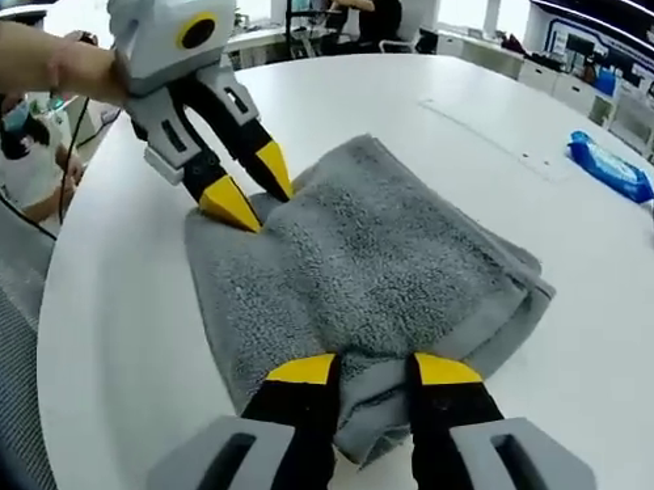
The distance between the lens and the spot at (x=576, y=315) is 5.2 inches.
Between the spot at (x=219, y=43) and the spot at (x=413, y=68), the one that comes first in depth is the spot at (x=219, y=43).
Looking through the camera, the spot at (x=488, y=337) is about 4.2 inches away.
The spot at (x=576, y=315) and the spot at (x=163, y=201) are 14.3 inches apart.
Comparing the spot at (x=163, y=201) with the spot at (x=345, y=235), the nearer to the camera is the spot at (x=345, y=235).
In this image, the depth of the spot at (x=285, y=354) is roughly 4.8 inches.
The straight-line distance between the spot at (x=413, y=68) and the spot at (x=488, y=337) is 28.3 inches.
